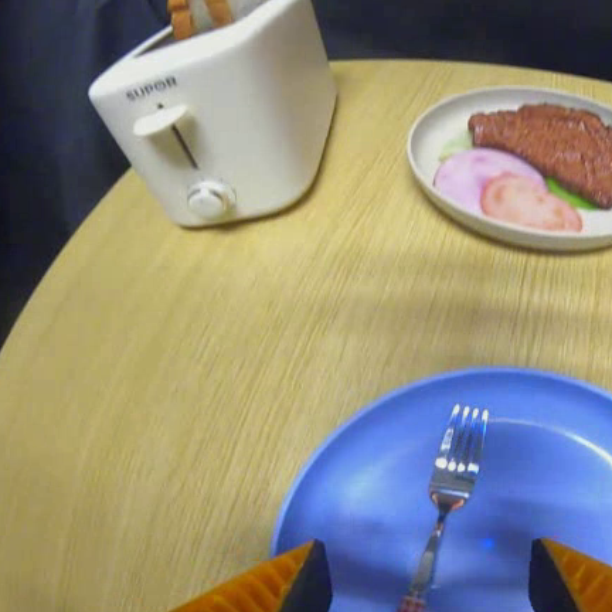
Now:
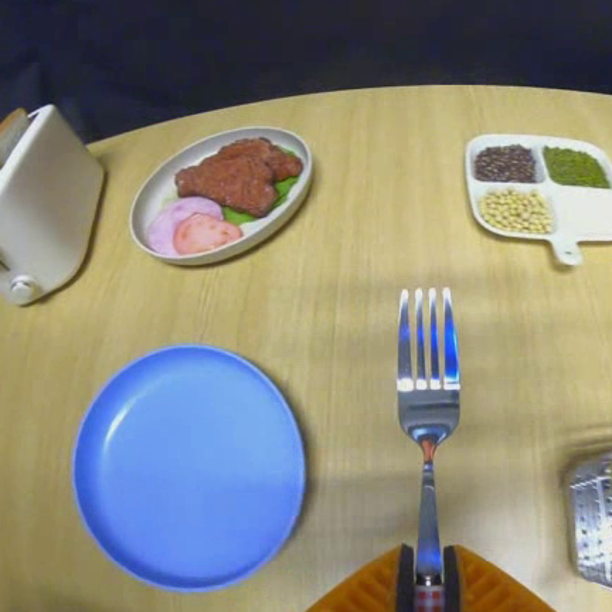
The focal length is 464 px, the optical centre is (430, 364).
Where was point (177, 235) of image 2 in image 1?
[487, 195]
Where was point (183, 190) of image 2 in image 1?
[482, 139]
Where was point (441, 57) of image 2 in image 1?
out of view
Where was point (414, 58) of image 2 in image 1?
out of view
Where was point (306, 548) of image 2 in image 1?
out of view
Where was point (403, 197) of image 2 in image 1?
out of view
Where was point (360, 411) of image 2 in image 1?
out of view
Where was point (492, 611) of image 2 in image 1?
on the gripper
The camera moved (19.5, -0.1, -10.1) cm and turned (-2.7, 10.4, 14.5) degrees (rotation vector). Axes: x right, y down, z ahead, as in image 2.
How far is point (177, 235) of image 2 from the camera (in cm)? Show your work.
In image 1: (487, 195)
Lens distortion: too large to triangulate
Estimated depth ≈ 38.6 cm
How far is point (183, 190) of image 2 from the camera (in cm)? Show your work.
In image 1: (482, 139)
Lens distortion: too large to triangulate
Estimated depth ≈ 40.4 cm
